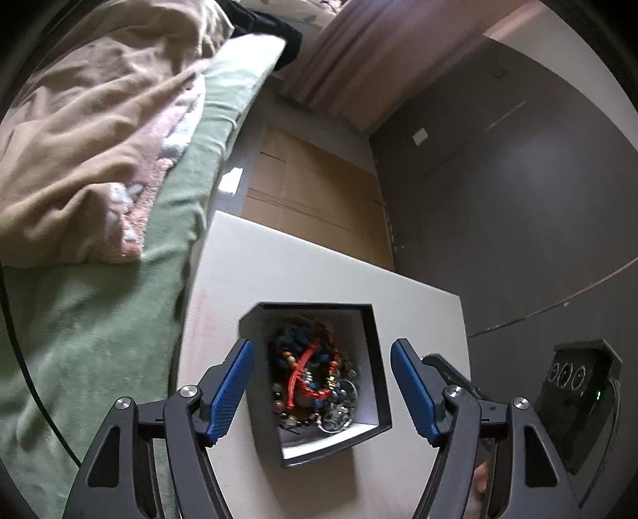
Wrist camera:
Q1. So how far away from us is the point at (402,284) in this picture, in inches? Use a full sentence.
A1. Seen from the camera, the point at (402,284) lies at a depth of 13.6 in.

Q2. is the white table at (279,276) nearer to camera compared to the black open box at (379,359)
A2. No.

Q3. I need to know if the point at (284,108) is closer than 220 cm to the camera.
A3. Yes.

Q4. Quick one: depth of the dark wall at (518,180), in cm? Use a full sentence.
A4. The distance between the lens and the dark wall at (518,180) is 59.8 cm.

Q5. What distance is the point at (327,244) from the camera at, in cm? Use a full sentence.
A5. In this image, the depth of the point at (327,244) is roughly 91.7 cm.

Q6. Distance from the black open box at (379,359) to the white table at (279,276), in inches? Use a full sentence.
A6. A straight line from the white table at (279,276) to the black open box at (379,359) would be 4.9 in long.

